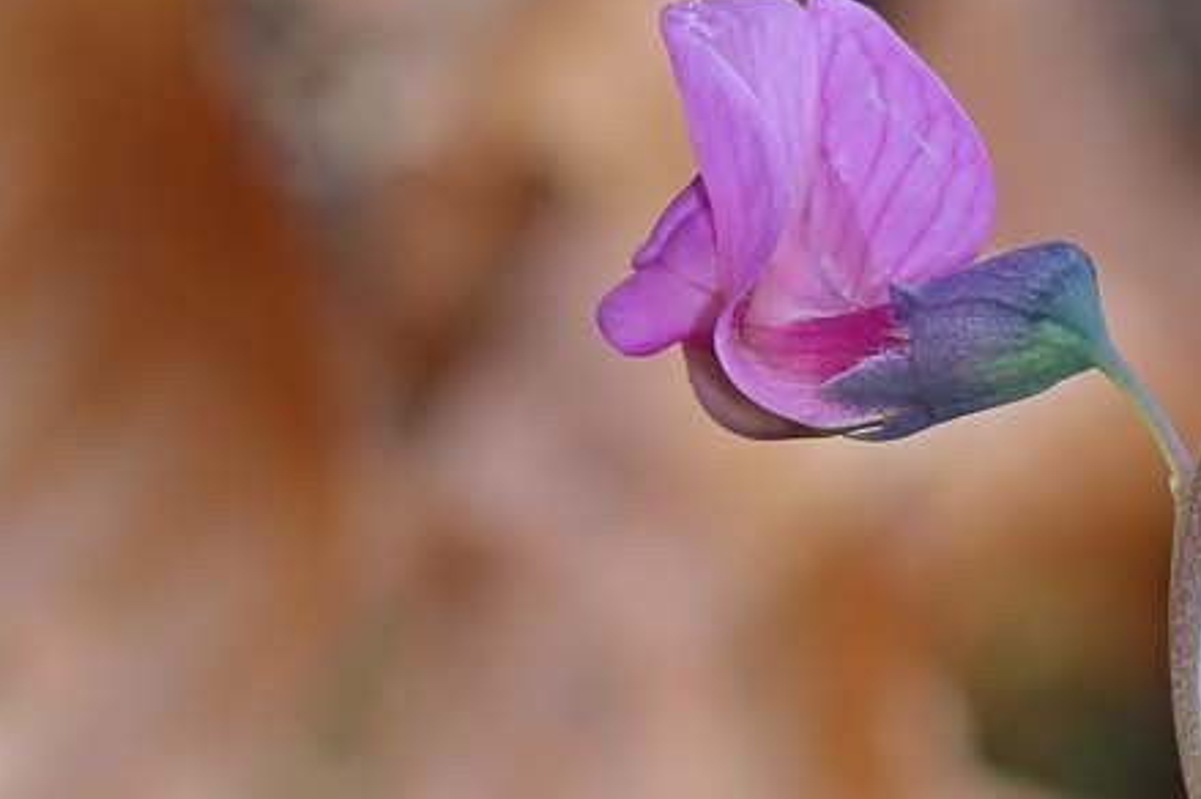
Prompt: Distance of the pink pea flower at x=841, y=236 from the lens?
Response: The depth is 8.7 in.

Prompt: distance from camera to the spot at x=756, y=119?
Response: It's roughly 8.4 in from the lens.

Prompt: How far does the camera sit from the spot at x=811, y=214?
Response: That's 8.7 in.

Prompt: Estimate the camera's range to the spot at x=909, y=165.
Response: The spot at x=909, y=165 sits about 8.6 in away.

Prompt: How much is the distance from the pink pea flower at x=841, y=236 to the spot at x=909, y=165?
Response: About 0.2 in apart.

